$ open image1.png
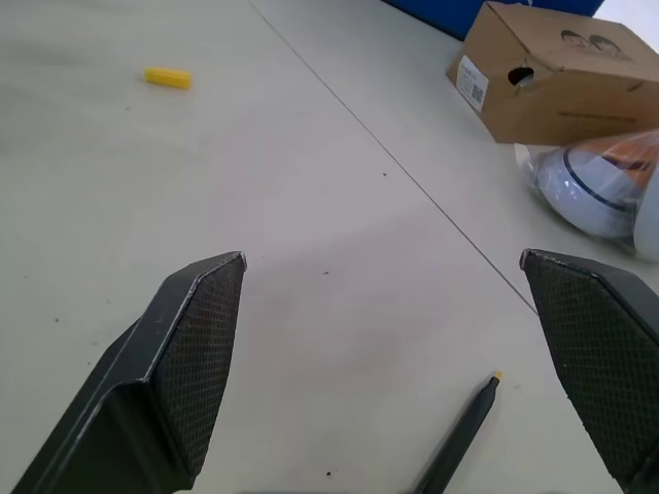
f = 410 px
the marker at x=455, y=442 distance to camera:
190 mm
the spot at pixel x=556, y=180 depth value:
320 mm
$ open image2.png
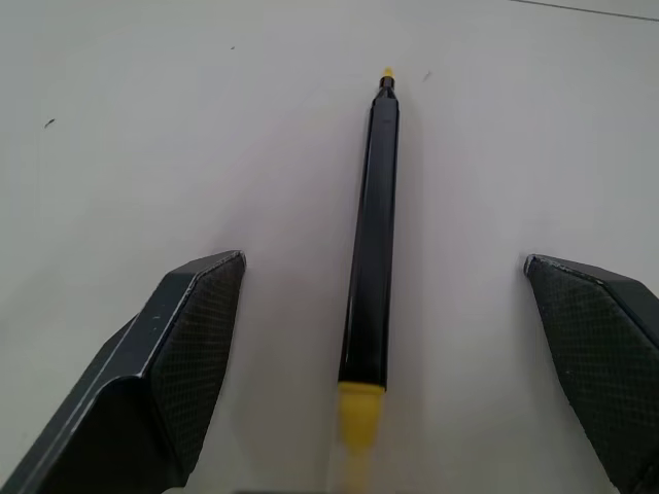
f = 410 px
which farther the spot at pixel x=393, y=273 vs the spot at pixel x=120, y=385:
the spot at pixel x=393, y=273
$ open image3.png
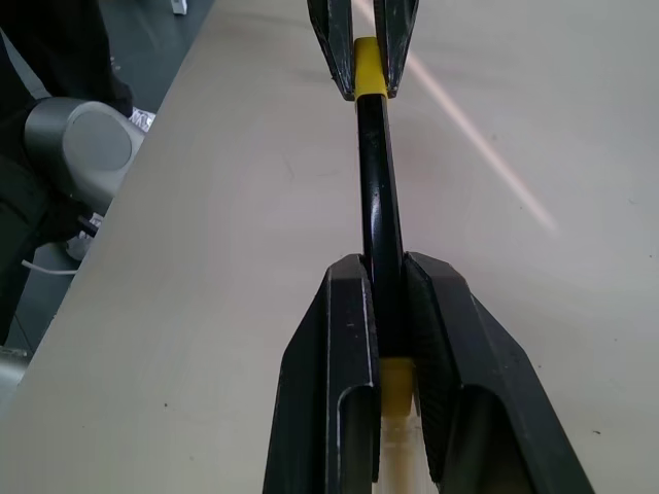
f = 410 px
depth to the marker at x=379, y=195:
100 mm
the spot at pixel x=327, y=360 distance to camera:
62 mm
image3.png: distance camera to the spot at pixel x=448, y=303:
70 mm
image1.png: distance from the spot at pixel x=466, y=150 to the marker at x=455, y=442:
253 mm
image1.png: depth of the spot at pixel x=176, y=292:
72 mm
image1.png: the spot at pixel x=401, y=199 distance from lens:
296 mm
